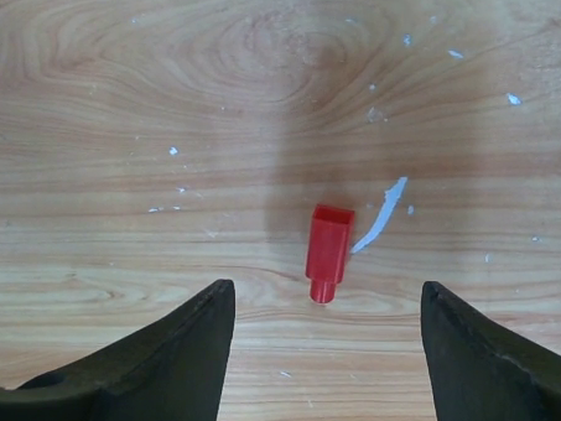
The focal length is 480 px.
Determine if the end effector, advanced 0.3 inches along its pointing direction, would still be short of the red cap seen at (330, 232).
yes

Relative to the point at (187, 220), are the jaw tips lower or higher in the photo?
lower

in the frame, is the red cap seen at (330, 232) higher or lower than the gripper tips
higher

